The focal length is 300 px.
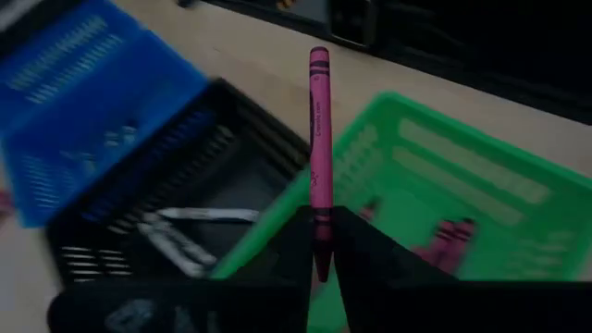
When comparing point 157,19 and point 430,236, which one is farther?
point 157,19

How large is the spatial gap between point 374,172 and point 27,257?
0.969 feet

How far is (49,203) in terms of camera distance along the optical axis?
0.702 feet

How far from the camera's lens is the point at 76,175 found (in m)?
0.266

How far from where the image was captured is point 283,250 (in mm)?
71

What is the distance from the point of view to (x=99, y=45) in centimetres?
34.0

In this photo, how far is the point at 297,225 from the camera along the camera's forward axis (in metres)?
0.087

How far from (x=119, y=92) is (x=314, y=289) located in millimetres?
245

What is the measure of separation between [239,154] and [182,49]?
0.172 m

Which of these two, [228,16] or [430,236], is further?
[228,16]

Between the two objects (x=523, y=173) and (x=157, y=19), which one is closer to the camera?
(x=523, y=173)

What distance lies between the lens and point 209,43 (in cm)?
32.5

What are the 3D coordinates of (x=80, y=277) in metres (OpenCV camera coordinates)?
(-0.130, 0.065, 0.177)

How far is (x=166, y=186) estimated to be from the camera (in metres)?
0.229

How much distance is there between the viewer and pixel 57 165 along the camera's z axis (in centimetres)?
26.1

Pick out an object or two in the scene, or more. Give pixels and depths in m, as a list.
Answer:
- maroon crayon (318, 162): 0.101 m
- green tray (481, 200): 0.172 m
- black tray (121, 235): 0.225 m

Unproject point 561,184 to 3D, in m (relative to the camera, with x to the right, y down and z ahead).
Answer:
(0.116, 0.007, 0.130)

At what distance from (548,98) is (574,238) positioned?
0.395 ft
